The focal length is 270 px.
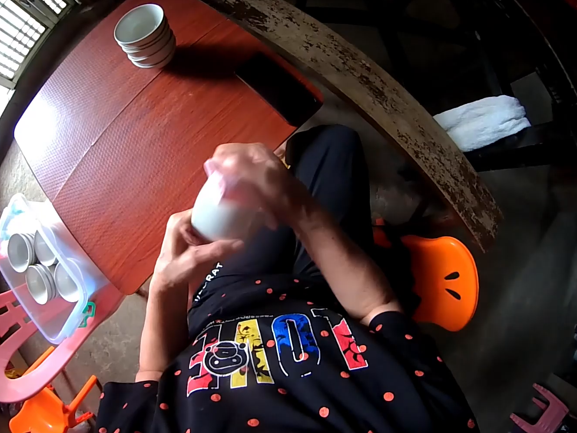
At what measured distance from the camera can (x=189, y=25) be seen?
1.488 ft

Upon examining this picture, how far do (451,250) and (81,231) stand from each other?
916 mm

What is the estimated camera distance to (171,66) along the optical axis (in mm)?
458

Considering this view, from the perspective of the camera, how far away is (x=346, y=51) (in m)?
0.53

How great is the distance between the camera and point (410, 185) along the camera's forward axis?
111.4cm

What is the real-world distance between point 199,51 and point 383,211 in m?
0.96

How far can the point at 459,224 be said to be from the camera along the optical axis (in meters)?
0.62

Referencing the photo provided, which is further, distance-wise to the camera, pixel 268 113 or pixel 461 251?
pixel 461 251

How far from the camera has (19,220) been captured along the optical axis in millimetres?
412

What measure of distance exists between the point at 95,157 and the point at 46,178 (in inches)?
6.44

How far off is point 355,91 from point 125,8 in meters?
0.61

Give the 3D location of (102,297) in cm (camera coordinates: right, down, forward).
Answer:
(-45.1, 20.1, 51.7)

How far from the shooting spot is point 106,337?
0.97 meters

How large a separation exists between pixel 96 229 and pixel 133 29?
0.42m

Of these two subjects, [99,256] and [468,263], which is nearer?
[99,256]

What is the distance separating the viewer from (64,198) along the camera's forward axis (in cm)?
44.3

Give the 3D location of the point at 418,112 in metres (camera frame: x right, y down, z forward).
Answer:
(0.324, -0.249, 0.559)

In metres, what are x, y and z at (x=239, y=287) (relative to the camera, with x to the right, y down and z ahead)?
(-0.087, 0.129, 0.469)

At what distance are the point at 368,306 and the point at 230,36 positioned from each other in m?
0.57

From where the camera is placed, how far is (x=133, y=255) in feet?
1.52

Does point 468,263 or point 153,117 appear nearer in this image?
point 153,117
